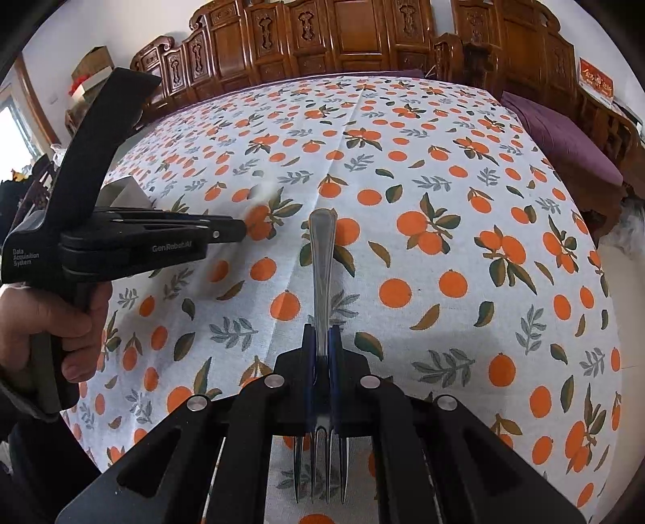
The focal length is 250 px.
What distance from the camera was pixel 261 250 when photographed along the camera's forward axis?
0.195 meters

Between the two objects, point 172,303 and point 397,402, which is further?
point 172,303

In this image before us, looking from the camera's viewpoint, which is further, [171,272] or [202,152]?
[202,152]

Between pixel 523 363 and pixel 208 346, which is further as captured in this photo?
pixel 208 346

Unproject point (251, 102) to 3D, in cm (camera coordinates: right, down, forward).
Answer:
(-15.8, -38.7, 45.5)

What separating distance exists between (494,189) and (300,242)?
0.197 meters

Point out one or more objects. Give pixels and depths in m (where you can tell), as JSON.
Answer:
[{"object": "metal fork", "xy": [321, 258], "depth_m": 0.158}, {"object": "purple cushion", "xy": [564, 140]}]

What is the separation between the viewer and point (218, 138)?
14.02 inches

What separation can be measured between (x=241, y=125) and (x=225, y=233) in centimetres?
30.8

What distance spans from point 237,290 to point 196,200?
0.500 ft

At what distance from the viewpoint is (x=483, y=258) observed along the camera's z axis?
157mm

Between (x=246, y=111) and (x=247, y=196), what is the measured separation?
31.8 cm

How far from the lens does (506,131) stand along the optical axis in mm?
257

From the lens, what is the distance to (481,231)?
0.169 m

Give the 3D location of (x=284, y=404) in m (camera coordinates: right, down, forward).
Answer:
(-0.012, 0.043, 0.072)

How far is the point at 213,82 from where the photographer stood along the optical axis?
3.454 ft

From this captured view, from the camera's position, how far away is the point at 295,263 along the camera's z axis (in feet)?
0.596

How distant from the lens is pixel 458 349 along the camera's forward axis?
0.419ft
